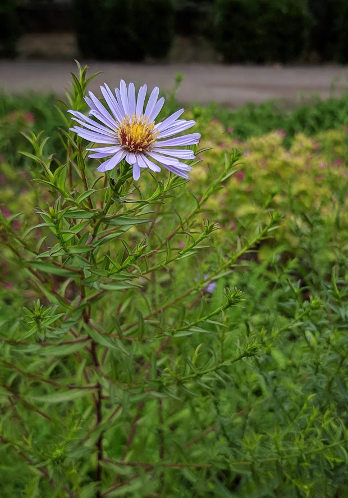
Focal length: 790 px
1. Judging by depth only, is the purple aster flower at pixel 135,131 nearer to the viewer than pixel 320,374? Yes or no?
yes
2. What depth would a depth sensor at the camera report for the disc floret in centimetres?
~21.0 cm
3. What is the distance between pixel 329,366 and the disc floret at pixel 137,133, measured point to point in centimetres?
~11.5 cm
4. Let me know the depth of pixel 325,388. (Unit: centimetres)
~26.3 cm
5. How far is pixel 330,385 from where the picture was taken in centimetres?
~26.2 cm
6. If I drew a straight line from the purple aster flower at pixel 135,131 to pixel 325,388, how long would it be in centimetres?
~11.2 cm
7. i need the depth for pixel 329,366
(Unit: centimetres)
~27.3 cm
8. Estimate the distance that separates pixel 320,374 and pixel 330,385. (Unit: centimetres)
~0.5 cm
